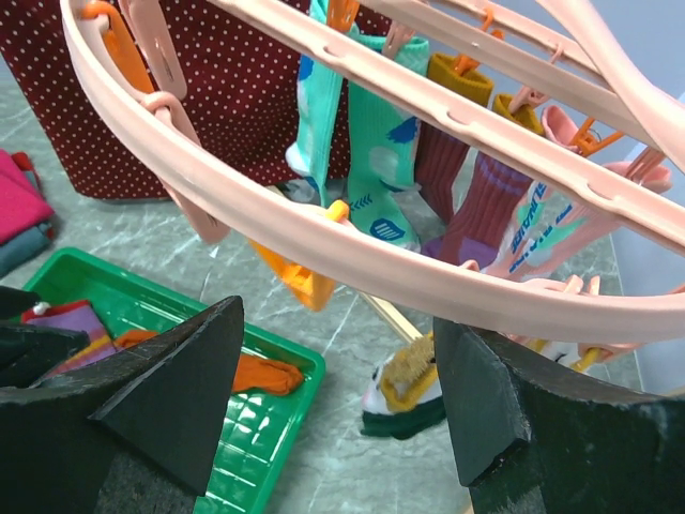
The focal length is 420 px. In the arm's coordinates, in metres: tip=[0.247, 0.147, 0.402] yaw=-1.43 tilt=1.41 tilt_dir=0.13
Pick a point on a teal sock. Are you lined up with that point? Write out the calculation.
Teal sock: pixel (369, 161)
Spot straight below the gripper: (336, 307)
Error right in the picture ≈ 0.036 m
Error up in the picture ≈ 0.312 m
Picture right, in the arm's axes = (cos(yaw), sin(yaw)) = (cos(-1.43), sin(-1.43)) = (0.140, -0.990)
Picture up, in the arm's axes = (-sin(yaw), cos(yaw)) = (0.990, 0.140)
Move = error right × picture right + error up × picture up = 0.036 × (0.140, -0.990) + 0.312 × (0.990, 0.140) = (0.314, 0.008) m
Goal = tip + move = (0.247, 0.147) + (0.314, 0.008) = (0.561, 0.155) m
Distance to move = √(0.314² + 0.008²) = 0.314 m
Lined up (within 0.02 m)? 0.314 ≥ 0.02, so no
